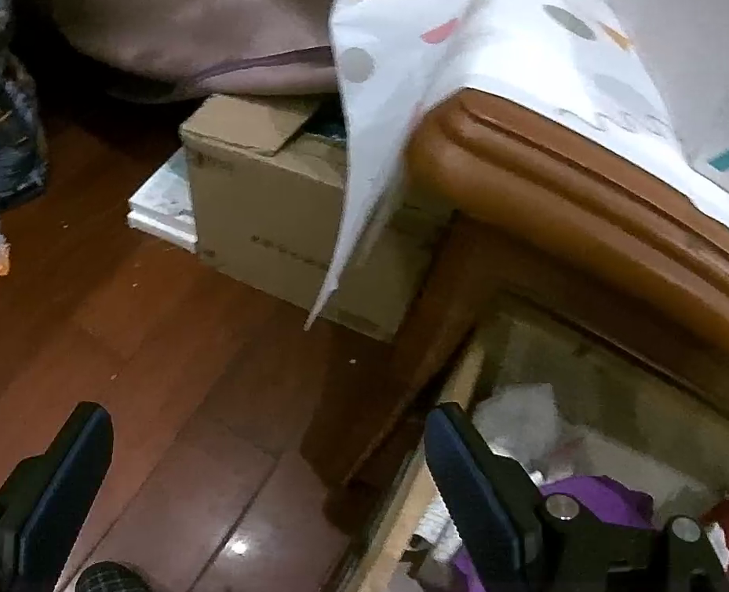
more distant: pixel (493, 478) or pixel (250, 47) = pixel (250, 47)
point-to-point distance pixel (446, 164)–pixel (493, 478) = 9.3 cm
pixel (264, 284) camera distance = 64.9 cm
depth reading for pixel (446, 164) = 14.2 cm
pixel (643, 41) distance from lens = 20.7 cm
pixel (12, 149) distance from pixel (264, 284) = 47.9 cm
